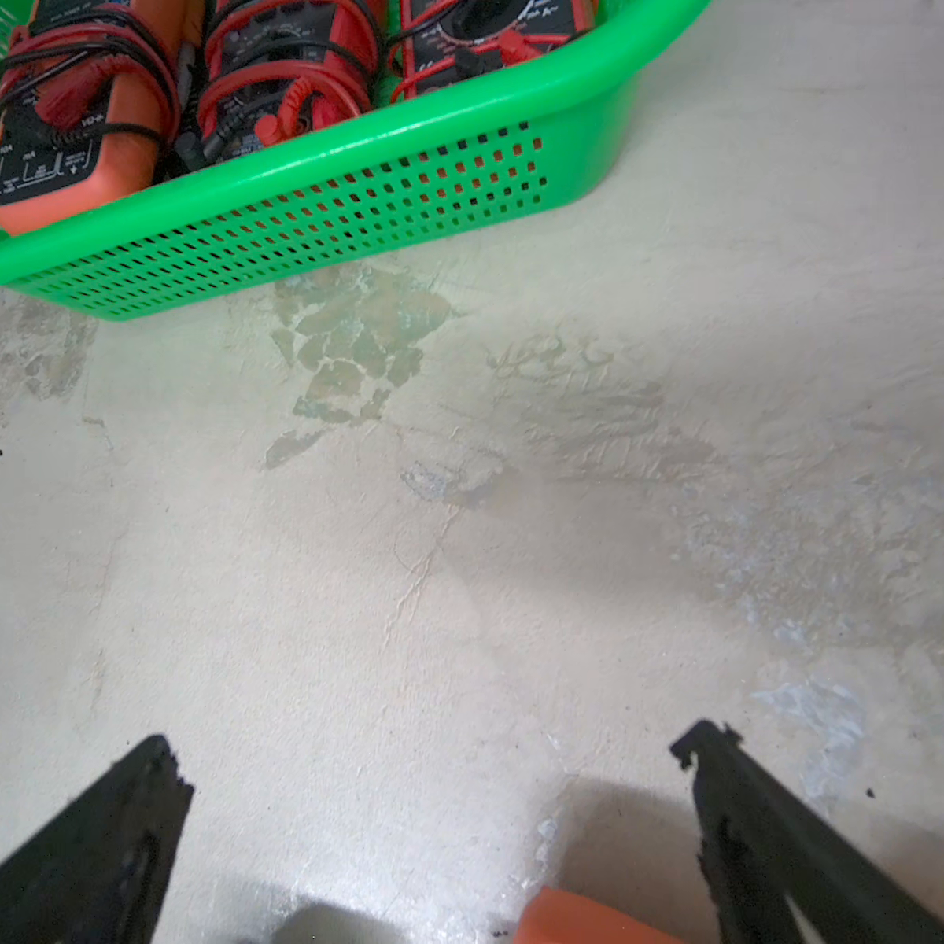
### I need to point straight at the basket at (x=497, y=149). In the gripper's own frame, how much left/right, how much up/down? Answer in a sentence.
Aligning the claw with the basket at (x=497, y=149) in the tool frame takes 2.2 centimetres right and 9.9 centimetres up.

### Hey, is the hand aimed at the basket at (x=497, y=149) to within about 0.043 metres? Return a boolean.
False

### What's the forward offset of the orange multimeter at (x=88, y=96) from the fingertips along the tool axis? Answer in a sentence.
Projected onto the approach axis, the distance from the fingertips to the orange multimeter at (x=88, y=96) comes to 24.3 centimetres.

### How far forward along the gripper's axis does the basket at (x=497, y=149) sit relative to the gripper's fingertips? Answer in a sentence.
The remaining forward travel before the fingers are even with the basket at (x=497, y=149) is 16.4 centimetres.

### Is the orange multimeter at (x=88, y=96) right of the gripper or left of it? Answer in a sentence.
The side of the gripper that the orange multimeter at (x=88, y=96) is on is the left.

